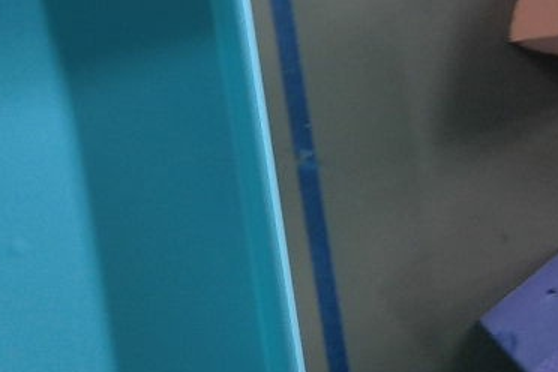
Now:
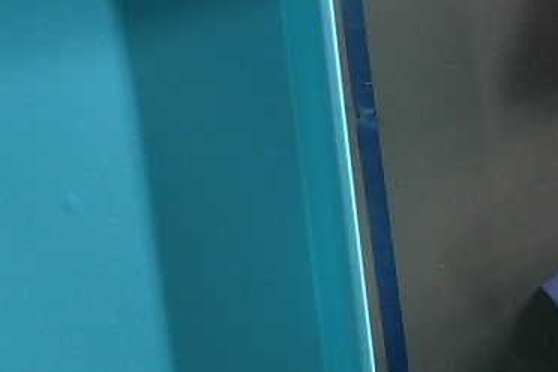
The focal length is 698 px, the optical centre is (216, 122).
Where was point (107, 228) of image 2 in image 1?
[53, 273]
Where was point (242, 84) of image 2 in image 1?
[184, 129]
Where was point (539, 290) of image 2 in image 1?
[477, 323]
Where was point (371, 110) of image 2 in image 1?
[310, 152]
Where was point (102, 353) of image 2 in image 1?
out of view
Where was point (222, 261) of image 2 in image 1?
[169, 303]
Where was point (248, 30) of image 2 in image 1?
[189, 77]
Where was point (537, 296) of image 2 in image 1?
[475, 329]
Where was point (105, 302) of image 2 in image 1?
[53, 347]
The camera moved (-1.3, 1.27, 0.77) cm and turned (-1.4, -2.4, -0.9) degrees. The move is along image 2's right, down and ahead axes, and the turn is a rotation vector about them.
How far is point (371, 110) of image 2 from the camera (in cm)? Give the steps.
In image 1: (310, 152)
Lens distortion: small
Corrected for the turn = (310, 152) rotated by (1.4, 2.4, 0.9) degrees = (340, 137)
Shift in x = 340 - 371 = -31 px
Pixels from centre = 340 - 216 = 124 px
Depth = (focal length * move right - pixels from centre * move ahead) / shift = (698 * (-1.3) - 124 * 0.77) / (-31) = (-907.4 - 95.48) / (-31) = -1002.88 / (-31) = 32.4 cm
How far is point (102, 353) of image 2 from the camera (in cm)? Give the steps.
In image 1: out of view, so can't triangulate
Depth: about 34.2 cm
